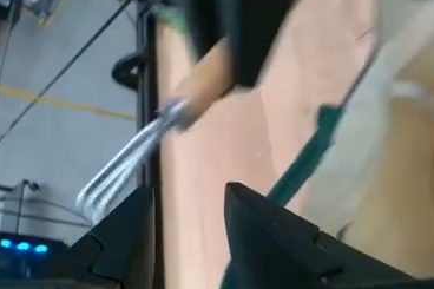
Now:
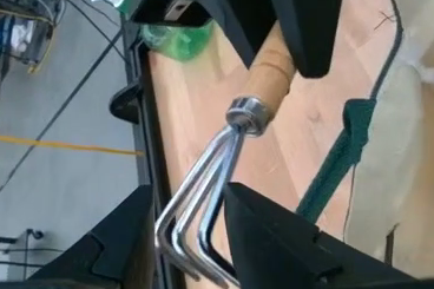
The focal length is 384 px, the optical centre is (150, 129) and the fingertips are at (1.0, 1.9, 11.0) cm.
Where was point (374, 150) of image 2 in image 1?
[336, 156]
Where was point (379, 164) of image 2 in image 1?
[338, 169]
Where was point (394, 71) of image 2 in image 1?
[367, 83]
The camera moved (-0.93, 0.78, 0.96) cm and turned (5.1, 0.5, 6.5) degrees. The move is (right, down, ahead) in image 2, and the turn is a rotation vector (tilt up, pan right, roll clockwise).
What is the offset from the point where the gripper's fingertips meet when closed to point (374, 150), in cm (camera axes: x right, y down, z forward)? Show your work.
Same point in image 1: (336, 156)
Lens distortion: small
Without the rotation = (336, 156) rotated by (-5.1, -0.5, -6.5) degrees = (337, 169)
Parallax in x = 337 - 374 = -37 px
Pixels from centre = 337 - 150 = 187 px
Depth = (focal length * move right - pixels from centre * move ahead) / parallax = (384 * (-0.93) - 187 * 0.96) / (-37) = (-357.12 - 179.52) / (-37) = -536.64 / (-37) = 14.5 cm
Right of the camera = (x - centre x) * depth / focal length = (374 - 150) * 14.5 / 384 = 8.5 cm
Down from the camera = (y - centre y) * depth / focal length = (150 - 129) * 14.5 / 384 = 0.8 cm
From the fingertips = (right, down, depth) - fingertips = (8.5, 0.8, 14.5) - (1.0, 1.9, 11.0) = (7.5, -1.1, 3.5) cm
Between the fingers? no
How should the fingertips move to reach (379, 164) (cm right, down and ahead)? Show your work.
Same point in image 1: (338, 169)
Lens distortion: small
Without the rotation = (338, 169) rotated by (-5.1, -0.5, -6.5) degrees = (341, 182)
Parallax in x = 341 - 379 = -38 px
Pixels from centre = 341 - 150 = 191 px
Depth = (focal length * move right - pixels from centre * move ahead) / parallax = (384 * (-0.93) - 191 * 0.96) / (-38) = (-357.12 - 183.36) / (-38) = -540.48 / (-38) = 14.2 cm
Right of the camera = (x - centre x) * depth / focal length = (379 - 150) * 14.2 / 384 = 8.5 cm
Down from the camera = (y - centre y) * depth / focal length = (164 - 129) * 14.2 / 384 = 1.3 cm
From the fingertips = (right, down, depth) - fingertips = (8.5, 1.3, 14.2) - (1.0, 1.9, 11.0) = (7.5, -0.6, 3.2) cm
Between the fingers? no
